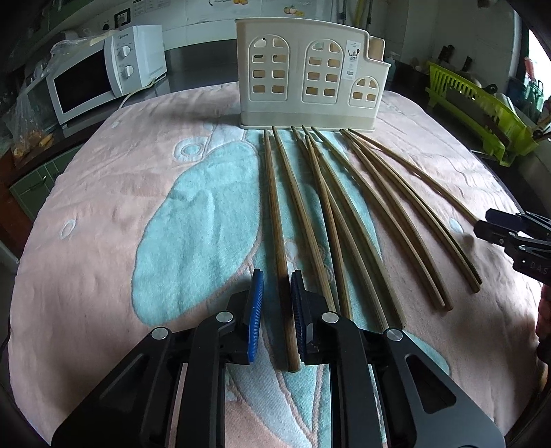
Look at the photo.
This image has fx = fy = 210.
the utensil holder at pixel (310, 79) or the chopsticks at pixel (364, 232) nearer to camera the chopsticks
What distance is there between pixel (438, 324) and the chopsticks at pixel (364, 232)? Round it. 0.09 m
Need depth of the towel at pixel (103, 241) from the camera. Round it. 0.14 m
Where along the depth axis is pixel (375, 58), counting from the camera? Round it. 0.20 m
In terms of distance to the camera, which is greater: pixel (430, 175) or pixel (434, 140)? pixel (434, 140)
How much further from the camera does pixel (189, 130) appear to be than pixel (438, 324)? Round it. 0.14 m
